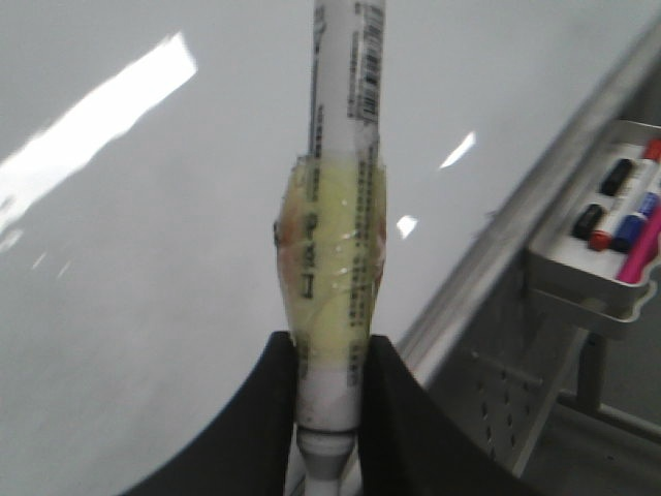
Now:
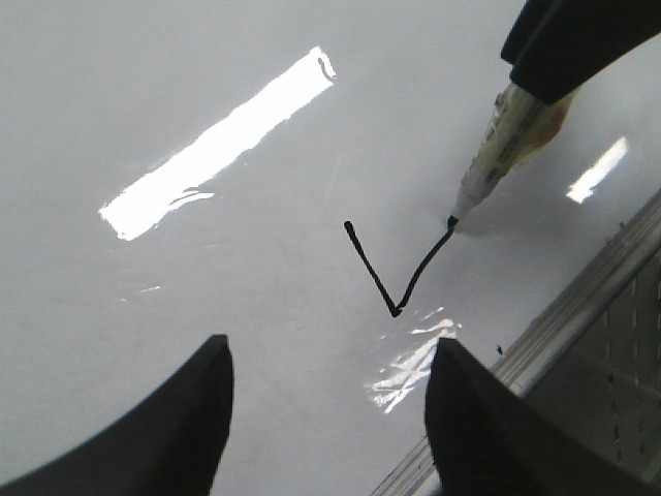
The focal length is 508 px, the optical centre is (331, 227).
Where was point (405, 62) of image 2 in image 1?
[220, 14]
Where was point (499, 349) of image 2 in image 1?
hidden
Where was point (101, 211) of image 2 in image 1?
out of view
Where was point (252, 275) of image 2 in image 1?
out of view
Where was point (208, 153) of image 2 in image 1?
out of view
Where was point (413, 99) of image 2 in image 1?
[233, 63]
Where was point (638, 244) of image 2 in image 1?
[508, 237]
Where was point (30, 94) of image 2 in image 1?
out of view
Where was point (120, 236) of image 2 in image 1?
out of view
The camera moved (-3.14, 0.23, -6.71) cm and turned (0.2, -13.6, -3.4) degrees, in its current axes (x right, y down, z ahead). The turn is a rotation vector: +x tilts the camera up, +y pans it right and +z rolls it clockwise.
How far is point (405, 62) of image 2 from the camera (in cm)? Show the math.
Match in image 1: (220, 14)
Lens distortion: small
Without the rotation = (220, 14) rotated by (-0.2, 13.6, 3.4) degrees = (355, 18)
Disparity in x = 355 - 405 = -50 px
Pixels from centre = 355 - 331 = 24 px
Depth = (focal length × move right - pixels from centre × move ahead) / disparity = (508 × (-3.14) - 24 × (-6.71)) / (-50) = (-1595.12 - (-161.04)) / (-50) = -1434.08 / (-50) = 28.7 cm
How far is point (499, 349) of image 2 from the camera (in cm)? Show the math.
Match in image 1: hidden, so can't triangulate
Depth by eye ≈ 24.6 cm
